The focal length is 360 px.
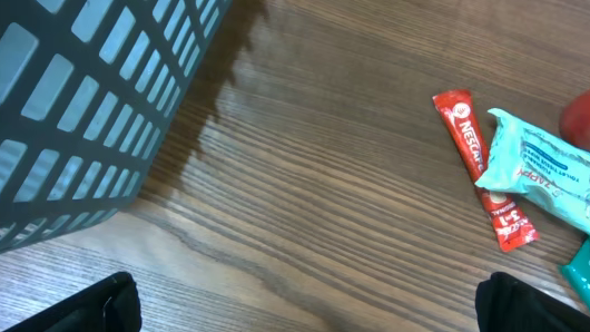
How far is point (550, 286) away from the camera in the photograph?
12.45 inches

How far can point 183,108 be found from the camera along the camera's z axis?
34.1 cm

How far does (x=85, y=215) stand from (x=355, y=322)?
0.229 m

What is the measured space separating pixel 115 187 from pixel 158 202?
0.225 feet

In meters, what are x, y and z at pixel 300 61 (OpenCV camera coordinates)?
(0.005, -0.100, 0.347)

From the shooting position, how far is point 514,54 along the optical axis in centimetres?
34.8

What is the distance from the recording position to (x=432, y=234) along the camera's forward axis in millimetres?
324

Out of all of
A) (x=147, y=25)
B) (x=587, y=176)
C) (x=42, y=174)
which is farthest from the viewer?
(x=587, y=176)

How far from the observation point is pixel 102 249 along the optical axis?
0.324 meters

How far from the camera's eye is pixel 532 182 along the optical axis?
0.955ft

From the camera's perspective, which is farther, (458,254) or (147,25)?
(458,254)

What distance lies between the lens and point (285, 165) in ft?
1.093

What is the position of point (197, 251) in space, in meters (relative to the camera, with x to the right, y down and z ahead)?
(-0.085, 0.075, 0.323)

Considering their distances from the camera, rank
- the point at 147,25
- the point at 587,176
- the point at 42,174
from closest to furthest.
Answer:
the point at 42,174 < the point at 147,25 < the point at 587,176

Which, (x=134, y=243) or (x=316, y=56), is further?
(x=316, y=56)

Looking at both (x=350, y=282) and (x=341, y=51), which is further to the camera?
(x=341, y=51)

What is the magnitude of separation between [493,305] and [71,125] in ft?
0.628

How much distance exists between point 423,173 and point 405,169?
0.017 meters

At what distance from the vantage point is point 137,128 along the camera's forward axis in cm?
25.4

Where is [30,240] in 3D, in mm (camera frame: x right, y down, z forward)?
(-138, 39, 195)

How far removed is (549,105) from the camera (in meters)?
0.340

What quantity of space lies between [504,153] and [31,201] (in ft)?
1.090

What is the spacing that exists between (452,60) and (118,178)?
314mm
